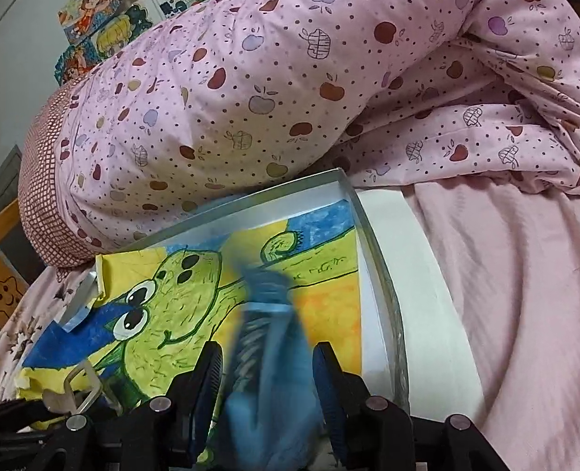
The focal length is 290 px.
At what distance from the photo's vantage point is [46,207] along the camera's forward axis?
331mm

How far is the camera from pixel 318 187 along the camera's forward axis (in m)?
0.282

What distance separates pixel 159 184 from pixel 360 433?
0.950 ft

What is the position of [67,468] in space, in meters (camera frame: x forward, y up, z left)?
(0.034, -0.052, 0.051)

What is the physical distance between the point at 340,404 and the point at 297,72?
0.210 metres

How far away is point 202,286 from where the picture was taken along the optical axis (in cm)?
25.8

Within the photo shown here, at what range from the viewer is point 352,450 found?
0.057 metres

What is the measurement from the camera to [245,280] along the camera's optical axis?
242 millimetres

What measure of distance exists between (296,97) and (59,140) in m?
0.374

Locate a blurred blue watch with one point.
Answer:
(271, 390)

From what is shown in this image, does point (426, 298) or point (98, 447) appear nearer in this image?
point (98, 447)

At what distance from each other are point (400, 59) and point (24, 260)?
77.66 inches

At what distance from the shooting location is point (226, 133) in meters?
0.231

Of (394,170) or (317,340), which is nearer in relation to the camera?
(317,340)

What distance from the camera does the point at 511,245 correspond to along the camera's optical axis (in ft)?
0.520

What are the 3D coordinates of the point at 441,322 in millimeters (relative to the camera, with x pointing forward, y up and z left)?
(148, -48, -91)

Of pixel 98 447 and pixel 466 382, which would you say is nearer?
pixel 98 447

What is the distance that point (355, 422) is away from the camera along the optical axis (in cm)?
6.6
